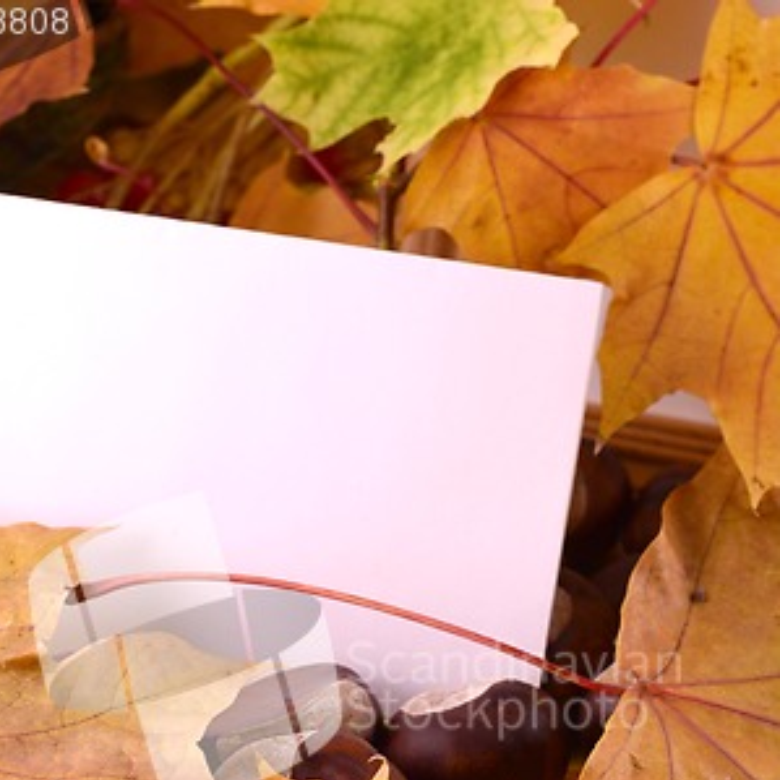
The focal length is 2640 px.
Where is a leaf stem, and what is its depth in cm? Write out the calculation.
Position in the image: (340, 598)
Edges: (74, 588), (622, 687)
Apparent size = sqrt((622 - 74)**2 + (687 - 588)**2) = 557 px
Real size ~ 9.0 cm
Depth = focal length * real size / apparent size = 2640 * 9.0 / 557 = 42.7 cm
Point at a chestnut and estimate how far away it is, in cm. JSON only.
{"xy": [316, 765], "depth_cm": 42.5}
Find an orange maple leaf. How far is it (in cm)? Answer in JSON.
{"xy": [697, 750], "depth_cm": 42.3}
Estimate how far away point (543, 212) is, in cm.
46.4
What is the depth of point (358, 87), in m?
0.452
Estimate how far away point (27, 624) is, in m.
0.419
